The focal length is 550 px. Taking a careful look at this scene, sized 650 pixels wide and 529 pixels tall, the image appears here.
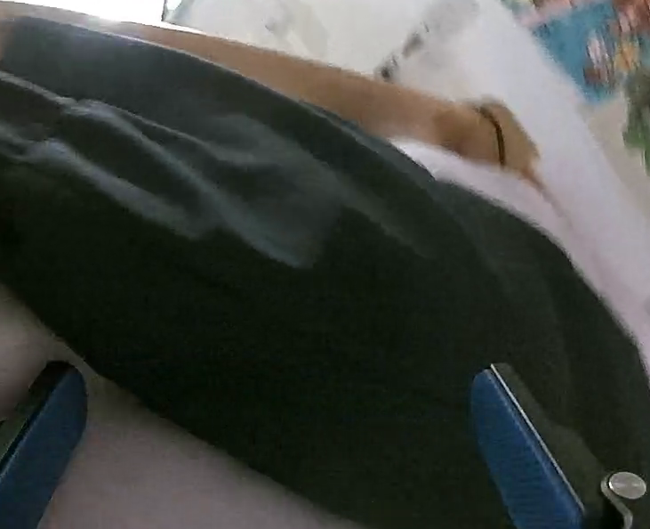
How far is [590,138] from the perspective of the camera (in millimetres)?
716

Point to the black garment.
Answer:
(253, 232)

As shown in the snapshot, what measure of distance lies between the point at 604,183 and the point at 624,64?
179mm

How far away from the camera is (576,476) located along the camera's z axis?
0.269 ft

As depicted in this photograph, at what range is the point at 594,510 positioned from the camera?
0.074 m

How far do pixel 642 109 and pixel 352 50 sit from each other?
21.33 inches

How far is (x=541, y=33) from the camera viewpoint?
29.62 inches

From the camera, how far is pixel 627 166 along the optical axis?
2.249ft

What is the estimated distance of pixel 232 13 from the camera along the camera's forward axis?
120.1 centimetres

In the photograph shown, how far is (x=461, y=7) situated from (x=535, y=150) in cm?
30.1

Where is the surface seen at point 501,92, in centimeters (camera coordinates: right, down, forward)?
(28.0, -26.3, 80.0)

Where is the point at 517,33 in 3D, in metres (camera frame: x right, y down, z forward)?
(0.312, -0.357, 0.779)

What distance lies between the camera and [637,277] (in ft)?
2.231

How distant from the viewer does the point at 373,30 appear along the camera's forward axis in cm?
94.6
